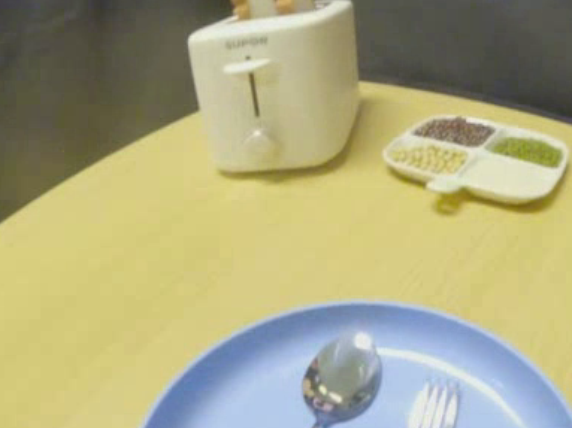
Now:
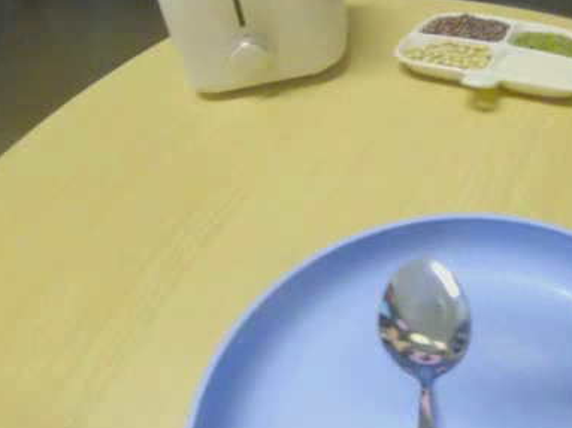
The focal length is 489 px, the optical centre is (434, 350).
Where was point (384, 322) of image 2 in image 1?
[307, 375]
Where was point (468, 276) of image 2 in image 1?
[388, 351]
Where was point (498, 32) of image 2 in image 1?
[481, 136]
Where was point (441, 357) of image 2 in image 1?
[333, 407]
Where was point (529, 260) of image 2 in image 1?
[435, 345]
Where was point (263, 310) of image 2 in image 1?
[215, 360]
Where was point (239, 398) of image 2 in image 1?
[184, 423]
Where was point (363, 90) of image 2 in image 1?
[350, 185]
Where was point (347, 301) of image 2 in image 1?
[282, 363]
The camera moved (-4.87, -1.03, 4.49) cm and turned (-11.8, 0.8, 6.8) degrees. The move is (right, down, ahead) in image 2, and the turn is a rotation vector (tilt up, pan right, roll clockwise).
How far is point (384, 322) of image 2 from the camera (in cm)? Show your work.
In image 1: (307, 375)
Lens distortion: too large to triangulate
Estimated depth ≈ 19.9 cm
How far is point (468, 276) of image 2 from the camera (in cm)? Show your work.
In image 1: (388, 351)
Lens distortion: too large to triangulate
Estimated depth ≈ 21.2 cm
